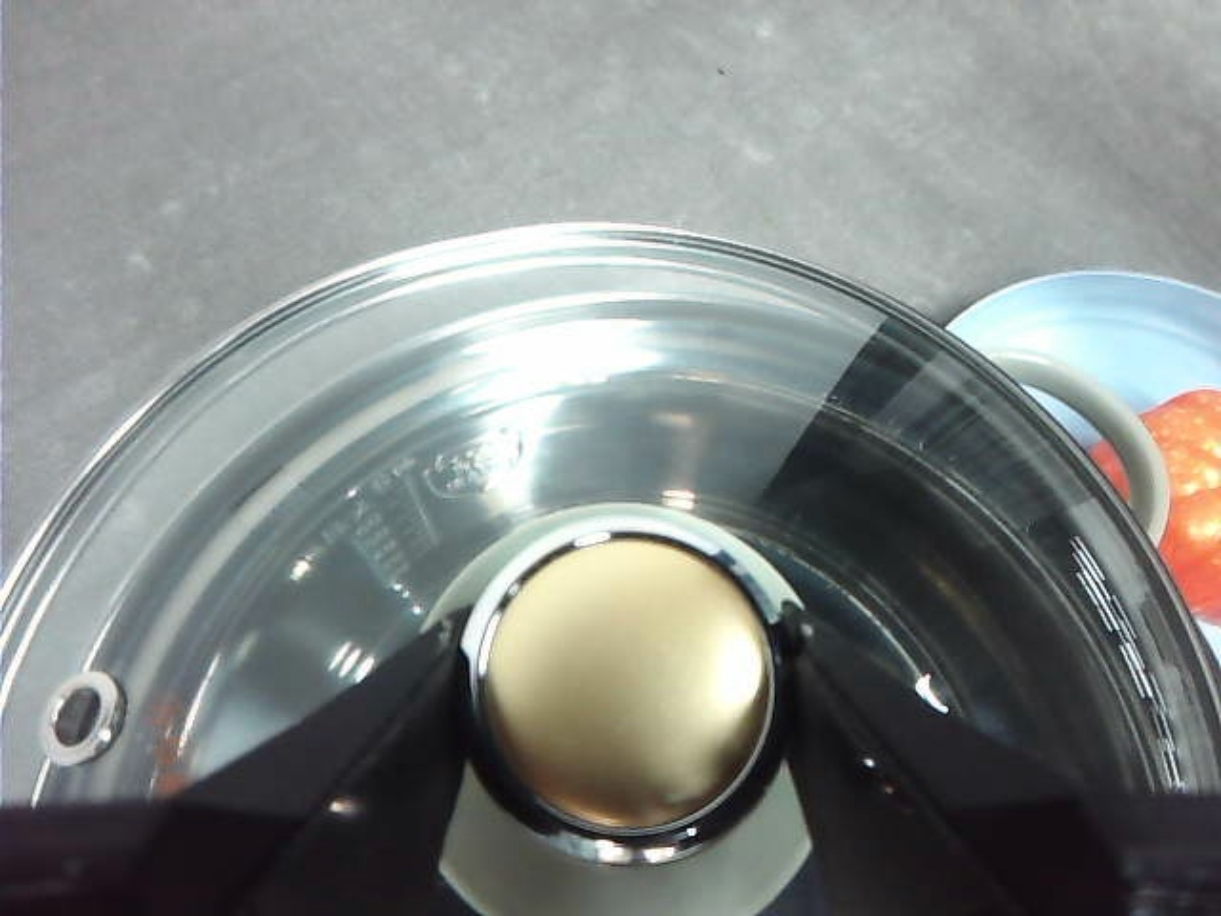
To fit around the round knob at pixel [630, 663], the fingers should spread 1.4 inches.
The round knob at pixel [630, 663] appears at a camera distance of 4.4 inches.
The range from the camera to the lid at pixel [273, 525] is 6.7 inches.
